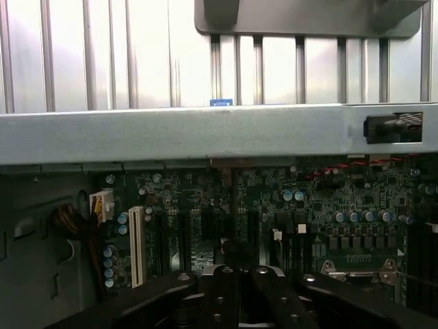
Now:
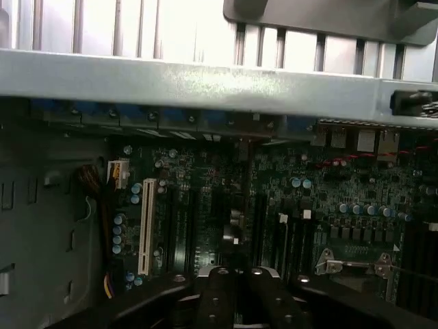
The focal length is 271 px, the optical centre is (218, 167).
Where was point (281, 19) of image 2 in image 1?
[256, 24]
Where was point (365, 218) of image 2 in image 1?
[364, 225]
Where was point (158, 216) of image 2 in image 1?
[149, 244]
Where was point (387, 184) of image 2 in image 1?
[383, 186]
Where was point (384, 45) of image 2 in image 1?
[366, 41]
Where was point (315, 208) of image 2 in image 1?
[310, 219]
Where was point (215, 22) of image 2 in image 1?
[188, 33]
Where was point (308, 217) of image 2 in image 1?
[304, 231]
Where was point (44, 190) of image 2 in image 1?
[15, 242]
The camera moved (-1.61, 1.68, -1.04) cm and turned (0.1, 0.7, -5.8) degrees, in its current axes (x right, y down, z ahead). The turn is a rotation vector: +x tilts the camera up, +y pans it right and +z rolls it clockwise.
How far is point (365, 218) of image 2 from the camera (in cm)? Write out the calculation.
Same point in image 1: (364, 225)
Lens distortion: small
Corrected for the turn = (364, 225) rotated by (-0.1, -0.7, 5.8) degrees = (353, 239)
Disparity in y = 239 - 218 = 21 px
Pixels from centre = 239 - 167 = 72 px
Depth = (focal length * move down - pixels from centre * move ahead) / disparity = (271 * 1.68 - 72 * (-1.04)) / 21 = (455.28 - (-74.88)) / 21 = 530.16 / 21 = 25.2 cm
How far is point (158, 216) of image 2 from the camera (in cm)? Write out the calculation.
Same point in image 1: (149, 244)
Lens distortion: small
Corrected for the turn = (149, 244) rotated by (-0.1, -0.7, 5.8) degrees = (138, 237)
Disparity in y = 237 - 216 = 21 px
Pixels from centre = 237 - 167 = 70 px
Depth = (focal length * move down - pixels from centre * move ahead) / disparity = (271 * 1.68 - 70 * (-1.04)) / 21 = (455.28 - (-72.8)) / 21 = 528.08 / 21 = 25.1 cm
